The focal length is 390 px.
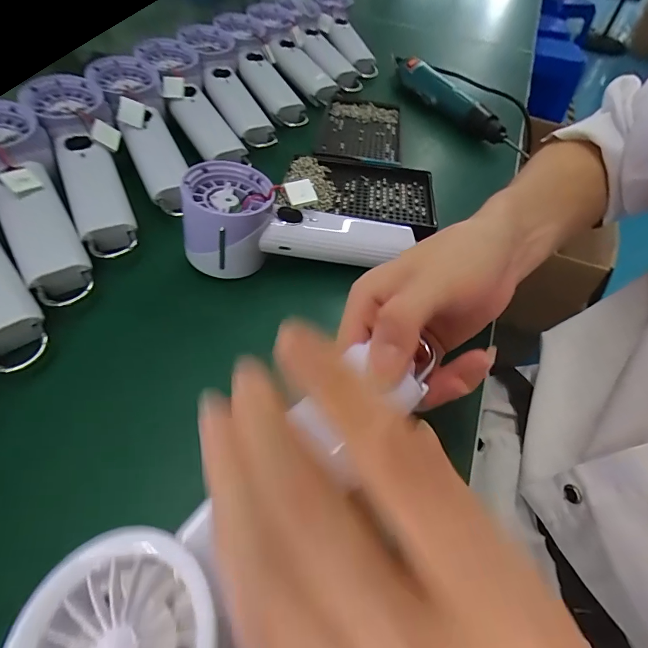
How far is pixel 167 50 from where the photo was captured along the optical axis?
0.407m

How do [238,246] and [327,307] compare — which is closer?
[238,246]

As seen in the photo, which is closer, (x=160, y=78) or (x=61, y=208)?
(x=61, y=208)

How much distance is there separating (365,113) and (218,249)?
0.305 meters

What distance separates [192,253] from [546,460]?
0.295m

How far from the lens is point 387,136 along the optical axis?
0.444m

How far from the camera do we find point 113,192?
12.58 inches

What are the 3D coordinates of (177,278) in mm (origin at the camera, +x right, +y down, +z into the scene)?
(-111, -35, 290)

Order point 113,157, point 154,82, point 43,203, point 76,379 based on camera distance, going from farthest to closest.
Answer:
1. point 154,82
2. point 113,157
3. point 43,203
4. point 76,379

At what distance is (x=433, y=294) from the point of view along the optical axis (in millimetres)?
173

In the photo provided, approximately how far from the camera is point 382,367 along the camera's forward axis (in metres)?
0.165

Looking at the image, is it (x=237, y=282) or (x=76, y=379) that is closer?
(x=76, y=379)

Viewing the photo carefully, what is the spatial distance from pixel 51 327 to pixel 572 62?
2.557 m

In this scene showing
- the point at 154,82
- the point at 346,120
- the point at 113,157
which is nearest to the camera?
the point at 113,157

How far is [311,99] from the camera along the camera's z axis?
0.487 metres

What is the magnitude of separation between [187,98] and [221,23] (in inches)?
5.95

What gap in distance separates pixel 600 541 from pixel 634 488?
3.9 centimetres

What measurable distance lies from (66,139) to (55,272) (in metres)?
0.135

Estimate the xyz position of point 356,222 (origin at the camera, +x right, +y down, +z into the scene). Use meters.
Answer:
(0.026, -0.080, 0.305)

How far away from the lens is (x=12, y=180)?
0.905ft

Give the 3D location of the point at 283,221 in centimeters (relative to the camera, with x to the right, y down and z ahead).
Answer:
(-2.9, -7.4, 27.9)

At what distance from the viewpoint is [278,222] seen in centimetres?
27.9

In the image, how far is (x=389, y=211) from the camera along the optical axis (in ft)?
1.144
